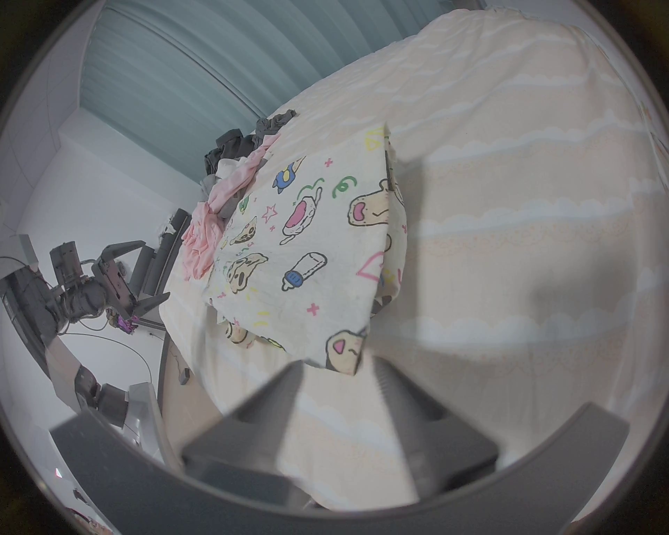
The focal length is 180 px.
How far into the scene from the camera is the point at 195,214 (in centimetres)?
38.6

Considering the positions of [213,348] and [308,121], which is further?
[308,121]

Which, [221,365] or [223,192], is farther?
[223,192]

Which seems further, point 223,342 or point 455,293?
point 223,342

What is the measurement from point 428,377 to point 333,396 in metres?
0.07

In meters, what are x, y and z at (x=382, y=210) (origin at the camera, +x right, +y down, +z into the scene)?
(0.031, -0.037, 0.112)

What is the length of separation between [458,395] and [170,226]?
276.7cm

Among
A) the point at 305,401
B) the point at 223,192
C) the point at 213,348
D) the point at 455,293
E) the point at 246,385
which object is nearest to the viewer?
the point at 455,293

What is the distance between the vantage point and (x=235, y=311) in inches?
6.17

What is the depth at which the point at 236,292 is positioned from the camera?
0.17m

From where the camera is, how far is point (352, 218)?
0.14 meters

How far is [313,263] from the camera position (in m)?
0.14

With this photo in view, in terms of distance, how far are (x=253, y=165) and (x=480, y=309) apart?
0.54 meters

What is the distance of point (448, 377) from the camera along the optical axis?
8.3cm

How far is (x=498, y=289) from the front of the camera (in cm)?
8.3

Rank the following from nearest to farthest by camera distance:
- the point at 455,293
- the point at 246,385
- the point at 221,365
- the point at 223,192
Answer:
1. the point at 455,293
2. the point at 246,385
3. the point at 221,365
4. the point at 223,192

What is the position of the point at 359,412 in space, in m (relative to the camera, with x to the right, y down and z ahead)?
(0.017, 0.099, 0.102)

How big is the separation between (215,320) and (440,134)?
40.6 cm

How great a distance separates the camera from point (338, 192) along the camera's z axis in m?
0.13

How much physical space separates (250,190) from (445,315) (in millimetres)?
475

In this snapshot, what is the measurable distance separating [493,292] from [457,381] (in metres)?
0.06

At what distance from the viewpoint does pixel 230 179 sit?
15.48 inches

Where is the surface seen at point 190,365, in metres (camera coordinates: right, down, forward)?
(-0.302, 0.205, 0.287)
